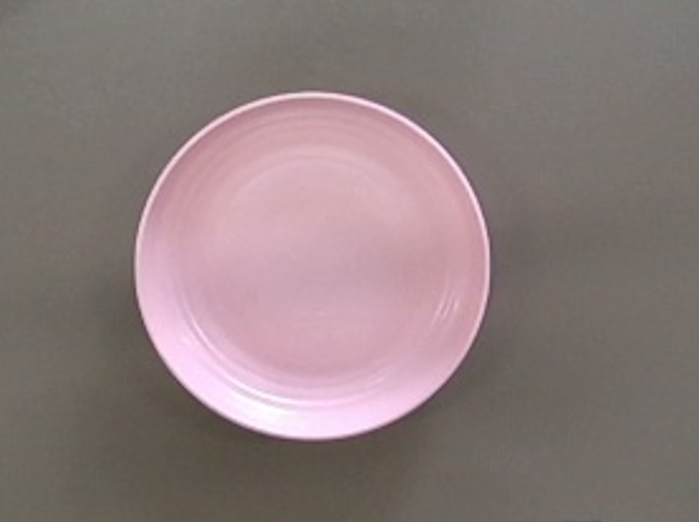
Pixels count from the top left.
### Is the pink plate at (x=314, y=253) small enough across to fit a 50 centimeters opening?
yep

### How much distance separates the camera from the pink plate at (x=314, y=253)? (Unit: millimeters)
~566 millimeters

